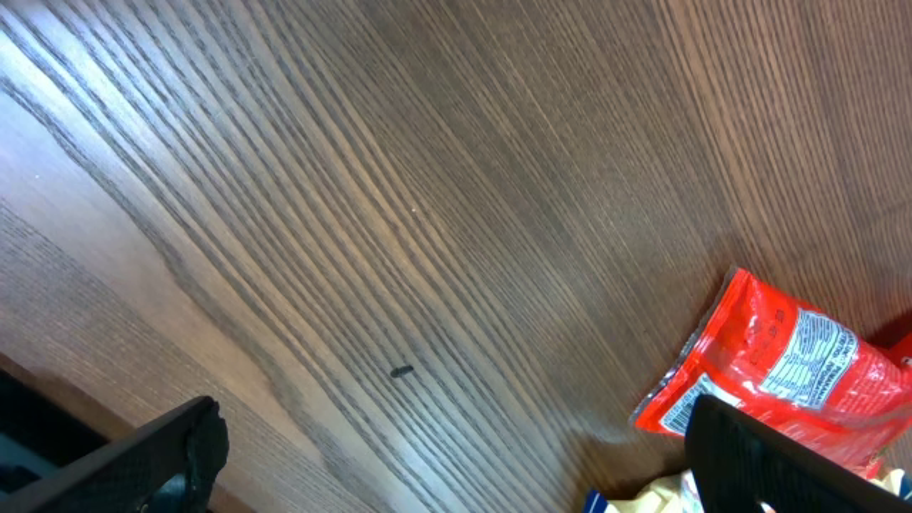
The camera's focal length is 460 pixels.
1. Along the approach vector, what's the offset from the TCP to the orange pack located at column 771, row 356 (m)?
0.12
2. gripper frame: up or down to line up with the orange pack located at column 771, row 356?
down
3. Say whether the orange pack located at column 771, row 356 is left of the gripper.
no
